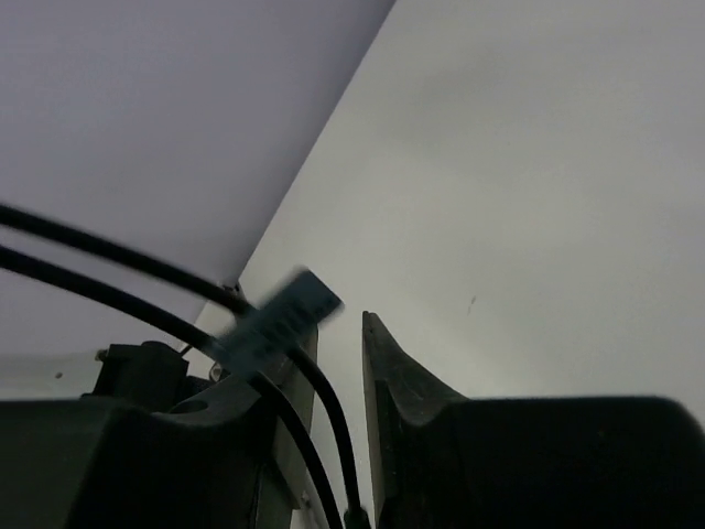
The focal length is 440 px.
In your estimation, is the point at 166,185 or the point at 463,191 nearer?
the point at 463,191

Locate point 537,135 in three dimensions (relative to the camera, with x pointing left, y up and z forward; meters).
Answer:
(-0.129, 0.094, 0.307)

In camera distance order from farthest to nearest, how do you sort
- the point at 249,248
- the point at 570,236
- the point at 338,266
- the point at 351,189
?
the point at 249,248 > the point at 351,189 > the point at 338,266 > the point at 570,236

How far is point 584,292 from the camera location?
236mm

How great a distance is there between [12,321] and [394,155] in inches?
24.39

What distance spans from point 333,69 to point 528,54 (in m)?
0.40

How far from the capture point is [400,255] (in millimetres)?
380

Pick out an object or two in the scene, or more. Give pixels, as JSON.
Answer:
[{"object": "black cable", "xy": [165, 270]}, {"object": "small tag", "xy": [284, 312]}]

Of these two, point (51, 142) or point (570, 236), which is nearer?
point (570, 236)

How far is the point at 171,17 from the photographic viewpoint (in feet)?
1.91

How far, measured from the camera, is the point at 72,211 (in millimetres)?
622

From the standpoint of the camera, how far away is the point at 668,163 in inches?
8.91

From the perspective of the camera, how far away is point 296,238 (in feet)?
1.87

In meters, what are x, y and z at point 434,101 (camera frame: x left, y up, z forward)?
(-0.080, 0.165, 0.432)

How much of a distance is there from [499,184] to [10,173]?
62.8cm

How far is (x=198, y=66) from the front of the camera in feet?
2.02

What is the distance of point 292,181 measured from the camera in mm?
724

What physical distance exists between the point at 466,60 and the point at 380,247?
0.655 feet
